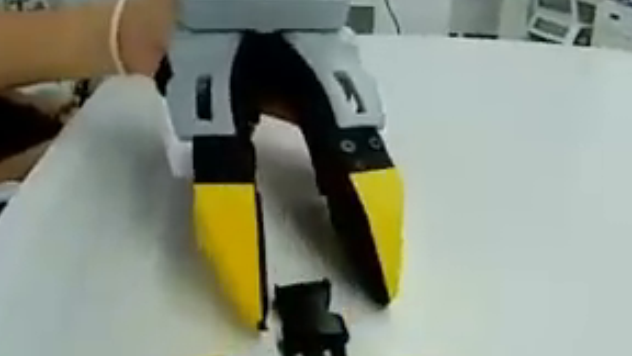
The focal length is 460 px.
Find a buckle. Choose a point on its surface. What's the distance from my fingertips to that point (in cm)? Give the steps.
Where the fingertips would meet: at (352, 354), depth ≈ 12.8 cm
Buckle: at (317, 346), depth ≈ 13.3 cm
Ahead = object depth − fingertip depth = 13.3 − 12.8 = 0.5 cm
Right of the fingertips ≈ -1.0 cm
Down from the fingertips ≈ -0.1 cm
Distance = √(ahead² + right² + down²) = √(0.5² + (-1.0)² + (-0.1)²) = 1.1 cm
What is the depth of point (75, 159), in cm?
25.4
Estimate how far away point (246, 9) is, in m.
0.192
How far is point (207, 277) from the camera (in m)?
0.169
